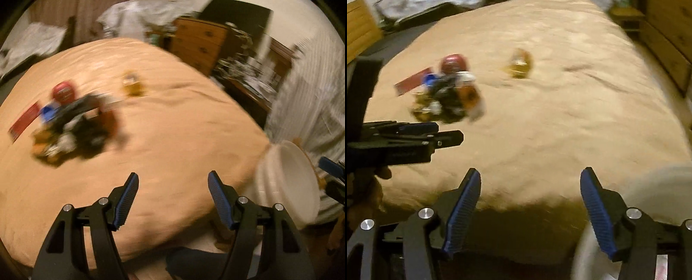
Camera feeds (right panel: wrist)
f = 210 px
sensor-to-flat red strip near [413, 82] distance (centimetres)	57
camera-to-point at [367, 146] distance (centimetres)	17
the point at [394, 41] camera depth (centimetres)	125
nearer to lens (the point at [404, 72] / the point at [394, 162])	point at [394, 162]
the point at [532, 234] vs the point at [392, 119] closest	point at [532, 234]
